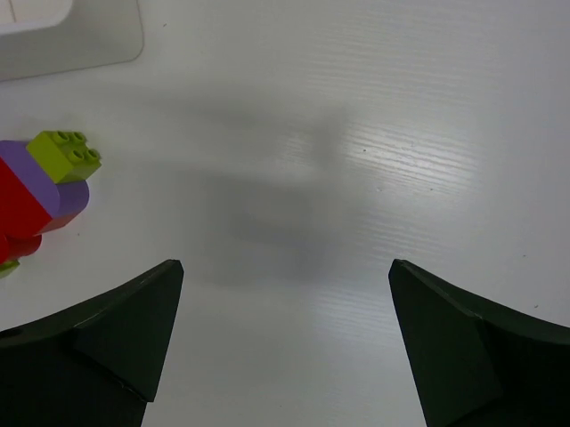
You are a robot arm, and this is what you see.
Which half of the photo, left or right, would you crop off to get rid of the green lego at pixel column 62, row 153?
left

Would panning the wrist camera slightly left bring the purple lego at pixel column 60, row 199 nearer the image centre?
yes

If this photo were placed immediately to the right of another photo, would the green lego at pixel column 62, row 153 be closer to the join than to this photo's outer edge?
yes

